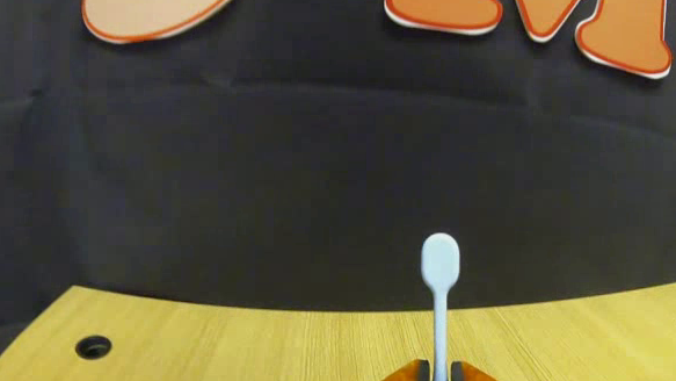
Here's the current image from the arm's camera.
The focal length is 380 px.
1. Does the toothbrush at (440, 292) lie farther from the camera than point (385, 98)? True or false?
False.
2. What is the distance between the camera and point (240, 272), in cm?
46.2 cm or so.
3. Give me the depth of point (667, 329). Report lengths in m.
About 0.342 m.
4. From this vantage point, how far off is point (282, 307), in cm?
48.0 cm from the camera.
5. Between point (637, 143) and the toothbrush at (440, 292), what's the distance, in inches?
Estimated: 17.5 in.
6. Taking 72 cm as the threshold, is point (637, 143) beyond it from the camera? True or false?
False.
